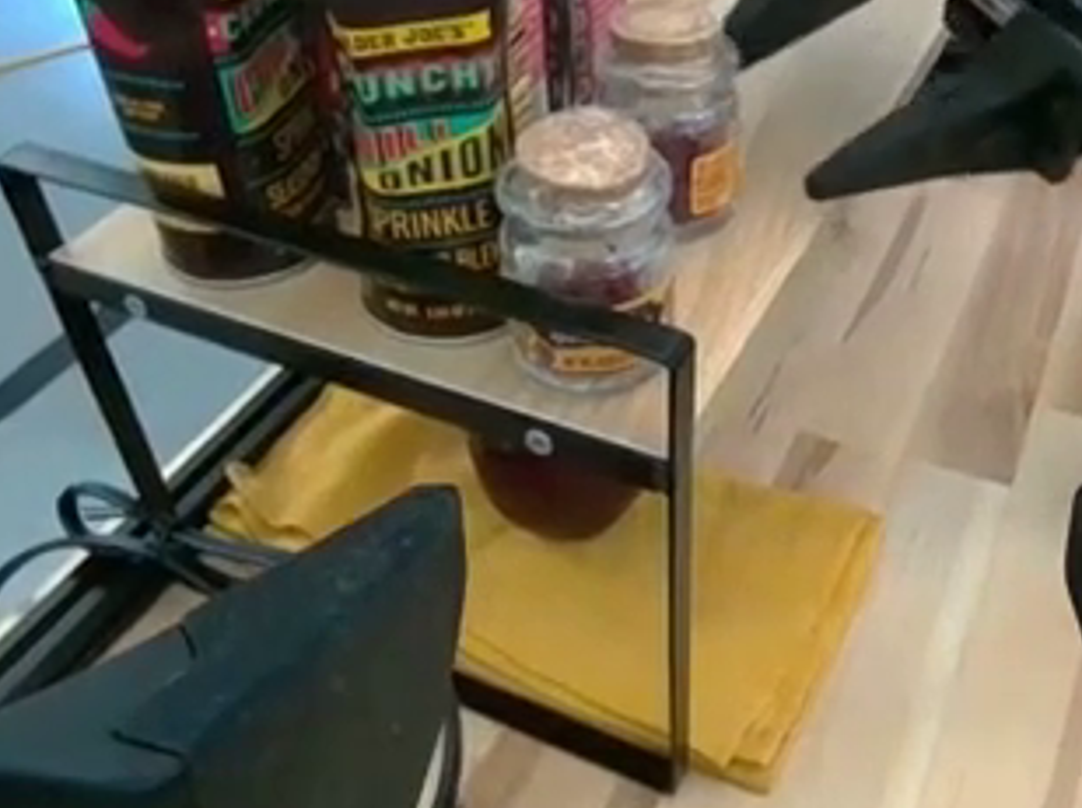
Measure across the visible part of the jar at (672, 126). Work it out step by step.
Physical size ≈ 6.1 cm
Opposite edges: (667, 0), (676, 224)
Apparent size = √((676 - 667)² + (224 - 0)²) = 224 px
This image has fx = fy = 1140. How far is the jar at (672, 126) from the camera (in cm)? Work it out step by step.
Depth = focal length × physical size / apparent size = 1140 × 6.1 / 224 = 31.0 cm
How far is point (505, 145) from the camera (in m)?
0.271
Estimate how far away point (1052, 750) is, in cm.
36.4
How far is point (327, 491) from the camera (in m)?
0.429
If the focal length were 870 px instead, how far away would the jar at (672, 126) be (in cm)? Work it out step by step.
Depth = focal length × physical size / apparent size = 870 × 6.1 / 224 = 23.7 cm
